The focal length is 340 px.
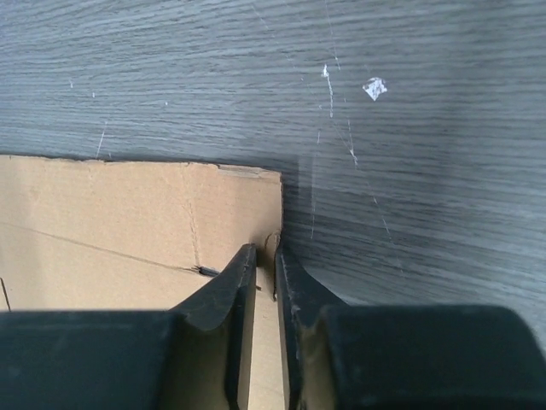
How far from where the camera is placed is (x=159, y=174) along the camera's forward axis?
176 mm

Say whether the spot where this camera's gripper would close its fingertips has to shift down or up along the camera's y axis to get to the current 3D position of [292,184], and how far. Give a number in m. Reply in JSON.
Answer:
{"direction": "up", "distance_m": 0.028}

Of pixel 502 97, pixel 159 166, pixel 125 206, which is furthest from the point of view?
pixel 125 206

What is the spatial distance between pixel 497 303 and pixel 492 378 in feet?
0.333

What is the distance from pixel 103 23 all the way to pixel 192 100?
0.226ft

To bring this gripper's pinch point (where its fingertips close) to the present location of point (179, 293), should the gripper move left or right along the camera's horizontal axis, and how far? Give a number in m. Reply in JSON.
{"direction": "left", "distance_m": 0.049}

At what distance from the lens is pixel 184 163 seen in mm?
165

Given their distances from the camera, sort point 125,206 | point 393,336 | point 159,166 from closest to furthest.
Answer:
point 393,336
point 159,166
point 125,206

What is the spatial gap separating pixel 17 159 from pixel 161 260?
0.150m

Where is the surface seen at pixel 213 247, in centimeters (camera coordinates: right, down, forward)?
(-2.8, 1.9, 16.9)

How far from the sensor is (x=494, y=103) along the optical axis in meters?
0.099

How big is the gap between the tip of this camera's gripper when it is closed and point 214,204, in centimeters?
3.3

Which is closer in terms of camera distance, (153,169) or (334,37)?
(334,37)

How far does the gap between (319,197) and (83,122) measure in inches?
6.04

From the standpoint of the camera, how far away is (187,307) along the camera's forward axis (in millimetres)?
79

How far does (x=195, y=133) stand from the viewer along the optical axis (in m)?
0.158

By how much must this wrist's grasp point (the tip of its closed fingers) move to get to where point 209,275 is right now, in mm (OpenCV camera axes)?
(-29, 17, 26)

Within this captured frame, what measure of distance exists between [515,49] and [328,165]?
0.065m

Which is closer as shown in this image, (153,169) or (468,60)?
(468,60)

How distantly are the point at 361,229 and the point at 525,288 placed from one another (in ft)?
0.181

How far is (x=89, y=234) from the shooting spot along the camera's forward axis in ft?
0.732

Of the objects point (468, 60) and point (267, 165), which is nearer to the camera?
point (468, 60)

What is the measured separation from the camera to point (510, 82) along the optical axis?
96 mm

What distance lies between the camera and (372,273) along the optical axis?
0.131m

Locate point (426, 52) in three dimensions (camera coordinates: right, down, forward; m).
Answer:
(0.050, -0.049, 0.105)

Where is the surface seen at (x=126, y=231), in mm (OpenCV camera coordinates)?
(-86, 13, 202)

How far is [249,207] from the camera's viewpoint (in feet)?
0.499
